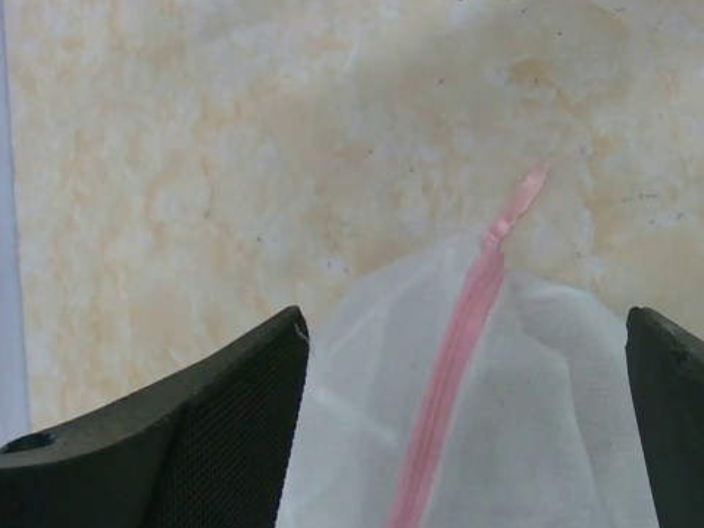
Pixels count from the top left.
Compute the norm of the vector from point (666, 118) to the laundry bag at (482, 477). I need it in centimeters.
About 18 cm
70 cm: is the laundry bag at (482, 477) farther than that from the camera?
No
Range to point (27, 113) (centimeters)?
About 54 cm
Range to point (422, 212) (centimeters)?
About 33 cm
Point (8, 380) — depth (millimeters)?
About 546 mm
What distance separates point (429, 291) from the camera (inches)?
About 13 in
